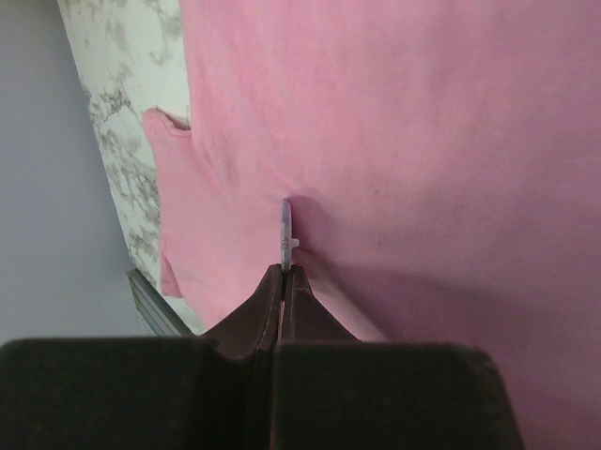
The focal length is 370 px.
Determine whether the pink T-shirt seen at <423, 141> is positioned farther from the camera than the point at <142, 55>.
=> no
Compare the depth of the point at <385, 34> and the point at <113, 39>; which is closer to the camera?
=> point at <385, 34>
Estimate the distance between the camera and the point at <204, 307>. Answer in cm. Roughly is fine.
=> 31
